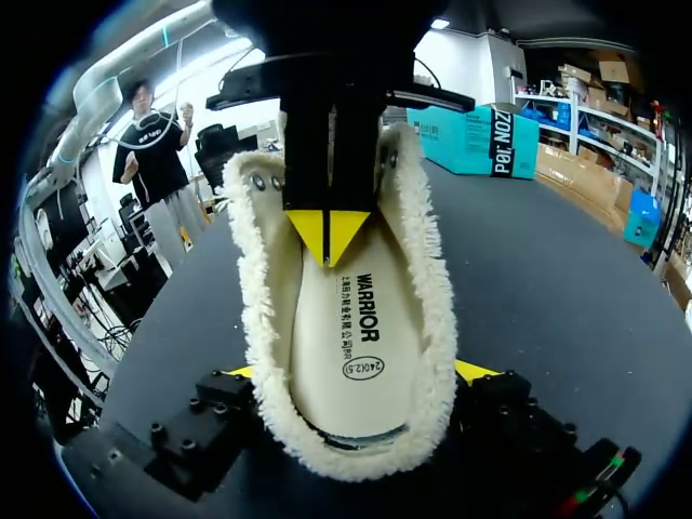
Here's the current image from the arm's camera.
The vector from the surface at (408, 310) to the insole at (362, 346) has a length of 1.0 inches.
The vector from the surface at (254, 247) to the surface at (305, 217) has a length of 1.3 inches.
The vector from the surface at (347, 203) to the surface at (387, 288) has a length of 1.8 inches.
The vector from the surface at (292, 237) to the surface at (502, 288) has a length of 6.0 inches.
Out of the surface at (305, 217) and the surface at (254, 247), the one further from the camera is the surface at (305, 217).
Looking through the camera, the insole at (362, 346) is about 3.6 inches away.
